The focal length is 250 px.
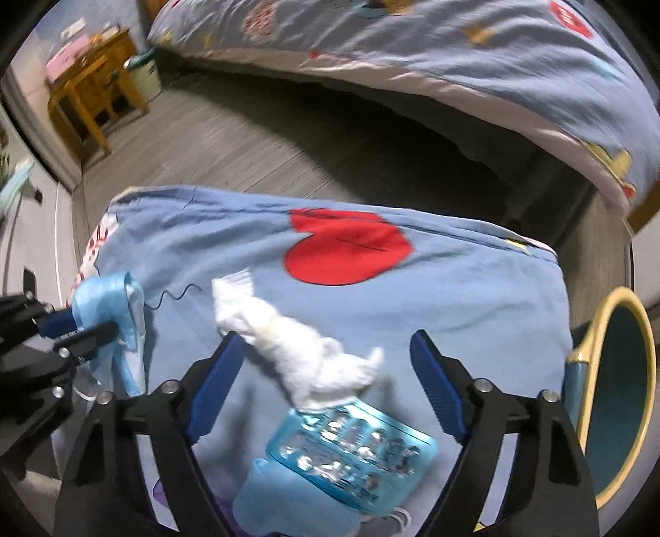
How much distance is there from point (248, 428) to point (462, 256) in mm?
199

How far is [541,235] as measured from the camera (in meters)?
0.317

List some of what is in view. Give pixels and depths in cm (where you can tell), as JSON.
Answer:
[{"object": "mask", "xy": [120, 305], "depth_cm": 12.5}, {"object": "wooden table", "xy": [90, 91]}, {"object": "blue blister pack", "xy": [354, 450], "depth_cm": 12.5}, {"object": "twisted white tissue", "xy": [305, 351], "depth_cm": 13.0}]

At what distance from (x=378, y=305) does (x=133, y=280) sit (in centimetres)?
17.6

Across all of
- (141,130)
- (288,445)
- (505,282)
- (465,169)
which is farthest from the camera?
(141,130)

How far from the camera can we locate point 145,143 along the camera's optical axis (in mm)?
664

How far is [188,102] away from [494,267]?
3.760 ft

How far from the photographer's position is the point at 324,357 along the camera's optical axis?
0.132m

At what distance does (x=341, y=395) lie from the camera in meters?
0.136

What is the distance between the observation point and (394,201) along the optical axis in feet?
1.637

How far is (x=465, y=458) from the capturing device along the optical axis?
0.043m

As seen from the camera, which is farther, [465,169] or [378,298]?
[465,169]

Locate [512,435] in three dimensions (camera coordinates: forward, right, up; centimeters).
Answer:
(12.0, 13.9, -12.3)

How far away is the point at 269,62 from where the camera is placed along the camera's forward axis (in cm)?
47.0

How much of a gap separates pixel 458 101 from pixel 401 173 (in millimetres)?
290

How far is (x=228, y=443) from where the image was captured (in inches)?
5.30

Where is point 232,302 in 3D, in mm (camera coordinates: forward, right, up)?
(156, -61, -21)

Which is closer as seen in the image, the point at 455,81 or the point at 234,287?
the point at 234,287
